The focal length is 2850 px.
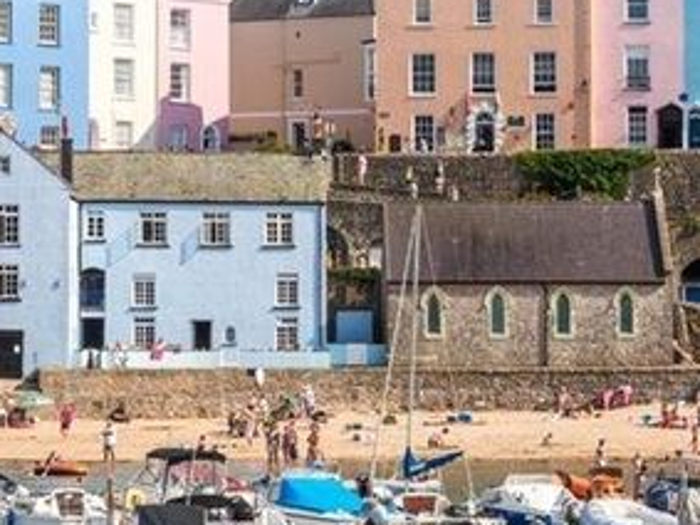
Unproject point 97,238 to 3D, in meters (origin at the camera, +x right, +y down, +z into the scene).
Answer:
(-6.72, -0.63, 75.81)

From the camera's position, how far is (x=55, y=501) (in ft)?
172

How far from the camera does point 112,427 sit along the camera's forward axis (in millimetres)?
68732

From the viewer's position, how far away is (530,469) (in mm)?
65364

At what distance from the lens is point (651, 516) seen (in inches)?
2013

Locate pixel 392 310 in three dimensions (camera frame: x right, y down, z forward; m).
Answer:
(1.12, 1.28, 76.00)

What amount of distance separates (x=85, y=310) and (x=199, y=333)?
312 centimetres

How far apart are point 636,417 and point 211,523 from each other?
27.3m

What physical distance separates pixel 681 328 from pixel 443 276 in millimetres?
6691

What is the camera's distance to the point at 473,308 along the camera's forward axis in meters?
75.8

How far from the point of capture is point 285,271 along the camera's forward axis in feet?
251

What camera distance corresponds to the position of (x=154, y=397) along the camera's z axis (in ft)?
239

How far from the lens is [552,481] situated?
183ft

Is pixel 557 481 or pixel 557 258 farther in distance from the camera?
pixel 557 258

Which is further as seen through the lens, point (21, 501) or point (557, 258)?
point (557, 258)

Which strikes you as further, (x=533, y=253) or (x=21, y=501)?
(x=533, y=253)

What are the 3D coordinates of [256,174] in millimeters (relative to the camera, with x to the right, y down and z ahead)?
(-2543, -2376, 77004)

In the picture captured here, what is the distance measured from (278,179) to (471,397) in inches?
315

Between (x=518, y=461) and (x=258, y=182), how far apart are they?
1401cm

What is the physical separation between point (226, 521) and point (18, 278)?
29.3m

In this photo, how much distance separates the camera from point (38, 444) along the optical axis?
223ft
